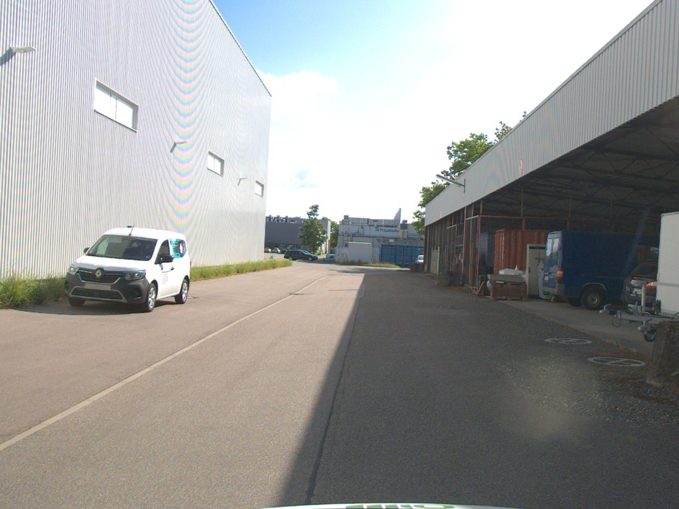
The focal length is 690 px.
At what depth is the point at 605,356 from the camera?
10.5 metres

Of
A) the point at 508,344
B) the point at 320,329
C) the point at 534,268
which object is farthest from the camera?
the point at 534,268

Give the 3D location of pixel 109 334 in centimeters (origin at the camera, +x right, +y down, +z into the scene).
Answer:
(-392, 130, 1186)

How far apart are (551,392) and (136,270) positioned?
10009mm

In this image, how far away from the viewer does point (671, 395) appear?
7458mm

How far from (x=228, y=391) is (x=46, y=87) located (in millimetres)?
15790

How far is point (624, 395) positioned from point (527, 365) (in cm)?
221

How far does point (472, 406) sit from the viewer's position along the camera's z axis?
6.89 metres

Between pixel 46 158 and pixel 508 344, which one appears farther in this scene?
pixel 46 158

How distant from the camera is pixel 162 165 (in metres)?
31.5

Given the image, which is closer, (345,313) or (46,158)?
(345,313)

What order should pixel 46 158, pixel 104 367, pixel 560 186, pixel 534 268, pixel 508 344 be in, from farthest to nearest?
pixel 560 186 > pixel 534 268 > pixel 46 158 > pixel 508 344 > pixel 104 367

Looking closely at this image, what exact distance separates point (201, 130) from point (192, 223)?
4982 mm

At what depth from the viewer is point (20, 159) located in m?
18.9

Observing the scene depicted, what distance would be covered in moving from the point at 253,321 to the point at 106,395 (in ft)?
24.9

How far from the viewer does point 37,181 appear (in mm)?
19903

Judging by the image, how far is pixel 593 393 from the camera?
7600mm

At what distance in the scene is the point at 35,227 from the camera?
2001cm

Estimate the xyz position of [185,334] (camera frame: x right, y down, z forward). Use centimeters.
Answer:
(-278, 139, 1252)

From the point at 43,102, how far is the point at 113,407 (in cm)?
1575

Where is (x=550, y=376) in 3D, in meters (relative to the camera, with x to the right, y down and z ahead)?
(2.74, 1.50, 8.81)

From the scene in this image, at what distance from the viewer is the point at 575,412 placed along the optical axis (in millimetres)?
6732

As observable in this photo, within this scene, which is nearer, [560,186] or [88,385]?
[88,385]
